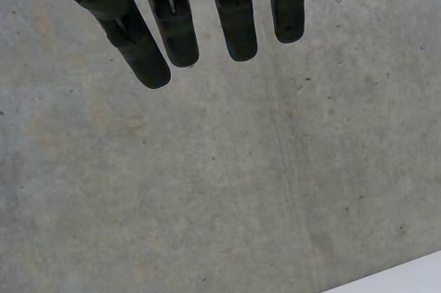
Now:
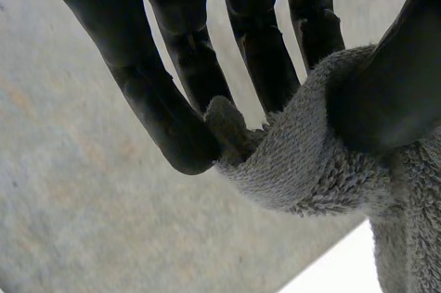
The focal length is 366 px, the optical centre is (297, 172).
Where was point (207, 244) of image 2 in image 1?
[177, 251]
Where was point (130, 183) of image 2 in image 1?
[124, 159]
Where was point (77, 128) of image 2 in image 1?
[93, 81]
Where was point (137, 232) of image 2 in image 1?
[111, 212]
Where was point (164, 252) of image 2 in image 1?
[130, 243]
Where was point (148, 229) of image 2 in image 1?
[123, 213]
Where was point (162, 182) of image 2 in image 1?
[157, 171]
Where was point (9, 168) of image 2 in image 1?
[2, 94]
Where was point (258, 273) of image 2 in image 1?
out of view
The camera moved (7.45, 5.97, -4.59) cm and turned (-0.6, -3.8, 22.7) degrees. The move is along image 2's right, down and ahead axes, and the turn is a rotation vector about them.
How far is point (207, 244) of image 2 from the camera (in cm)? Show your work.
Match in image 1: (177, 251)
Lens distortion: small
Corrected for the turn = (177, 251) rotated by (0.6, 3.8, -22.7) degrees = (241, 281)
Disparity in y = 281 - 244 = 37 px
Pixels from centre = 281 - 172 = 109 px
Depth = (focal length * move down - pixels from centre * move ahead) / disparity = (366 * 5.97 - 109 * (-4.59)) / 37 = (2185.02 - (-500.31)) / 37 = 2685.33 / 37 = 72.6 cm
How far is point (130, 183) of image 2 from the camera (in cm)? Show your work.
Match in image 1: (124, 159)
Lens distortion: small
Corrected for the turn = (124, 159) rotated by (0.6, 3.8, -22.7) degrees = (160, 217)
Disparity in y = 217 - 183 = 34 px
Pixels from centre = 217 - 172 = 45 px
Depth = (focal length * move down - pixels from centre * move ahead) / disparity = (366 * 5.97 - 45 * (-4.59)) / 34 = (2185.02 - (-206.55)) / 34 = 2391.57 / 34 = 70.3 cm
